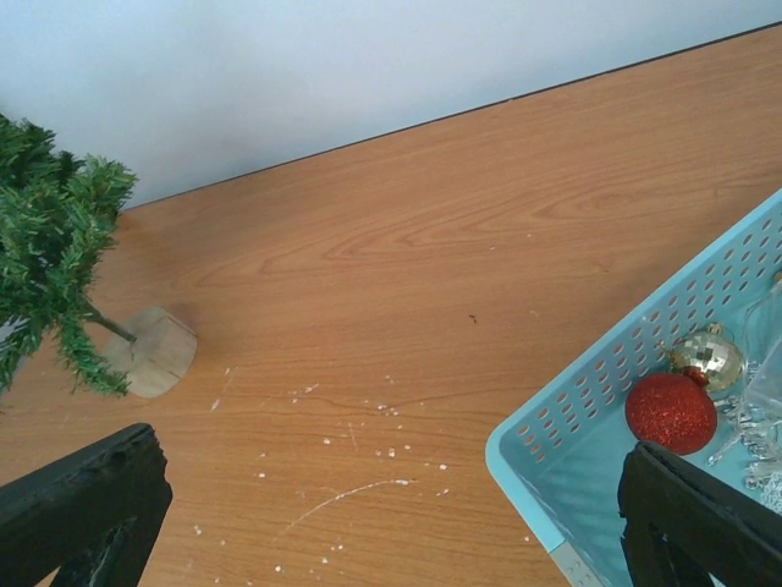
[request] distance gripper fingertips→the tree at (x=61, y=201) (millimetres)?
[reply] Around 411 mm to the tree at (x=61, y=201).
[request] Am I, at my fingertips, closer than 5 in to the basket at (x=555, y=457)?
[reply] No.
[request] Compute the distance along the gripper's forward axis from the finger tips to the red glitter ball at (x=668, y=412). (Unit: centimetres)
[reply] It's 14.0 cm.
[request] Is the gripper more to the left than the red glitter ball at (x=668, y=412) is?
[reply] Yes.
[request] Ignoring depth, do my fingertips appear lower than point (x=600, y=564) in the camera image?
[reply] No.
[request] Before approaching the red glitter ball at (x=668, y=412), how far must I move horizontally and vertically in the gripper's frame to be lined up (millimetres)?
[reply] You'd move 156 mm right and 114 mm down.
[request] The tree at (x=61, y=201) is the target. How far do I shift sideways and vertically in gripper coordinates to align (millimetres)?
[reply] Shift 274 mm left and 41 mm down.
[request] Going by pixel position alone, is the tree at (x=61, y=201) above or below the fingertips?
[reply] In the frame, the tree at (x=61, y=201) is above the fingertips.
